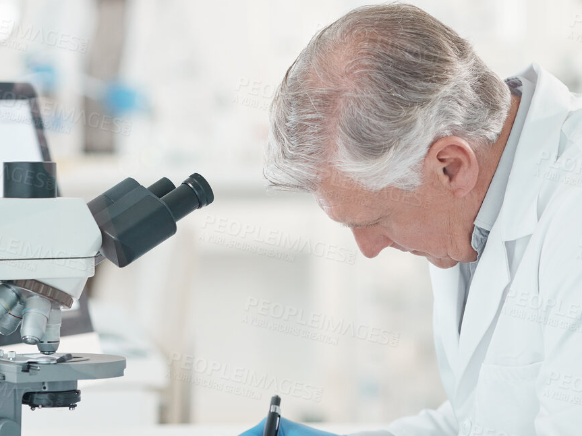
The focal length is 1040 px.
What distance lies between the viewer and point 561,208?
1036mm

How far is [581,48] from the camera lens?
4.71 m

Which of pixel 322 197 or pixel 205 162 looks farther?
pixel 205 162

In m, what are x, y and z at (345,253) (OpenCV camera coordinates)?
(0.22, 0.14, 4.16)

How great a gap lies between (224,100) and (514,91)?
15.3ft

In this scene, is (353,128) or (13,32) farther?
(13,32)

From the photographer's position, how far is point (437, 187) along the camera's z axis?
1.13 metres

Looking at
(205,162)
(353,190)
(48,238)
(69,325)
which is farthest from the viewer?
(205,162)

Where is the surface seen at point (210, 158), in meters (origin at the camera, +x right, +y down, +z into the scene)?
(-0.39, -0.29, 5.11)

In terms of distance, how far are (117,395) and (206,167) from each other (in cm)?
258

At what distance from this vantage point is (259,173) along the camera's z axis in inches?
161

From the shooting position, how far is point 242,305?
559 centimetres

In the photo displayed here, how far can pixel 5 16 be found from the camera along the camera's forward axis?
11.4 feet

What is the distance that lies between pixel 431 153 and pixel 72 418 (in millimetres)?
925

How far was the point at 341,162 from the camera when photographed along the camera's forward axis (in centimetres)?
107

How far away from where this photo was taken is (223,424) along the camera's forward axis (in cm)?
152

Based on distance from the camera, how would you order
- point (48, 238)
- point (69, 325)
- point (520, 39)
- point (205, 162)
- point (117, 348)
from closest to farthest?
point (48, 238)
point (69, 325)
point (117, 348)
point (520, 39)
point (205, 162)

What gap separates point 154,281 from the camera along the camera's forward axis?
2.86m

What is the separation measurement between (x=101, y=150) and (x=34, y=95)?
306cm

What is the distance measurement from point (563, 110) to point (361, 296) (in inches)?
108

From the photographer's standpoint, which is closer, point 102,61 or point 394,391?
point 394,391

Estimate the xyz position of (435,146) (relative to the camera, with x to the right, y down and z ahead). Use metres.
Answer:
(0.15, -0.07, 1.08)

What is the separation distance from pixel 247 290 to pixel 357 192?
14.9ft
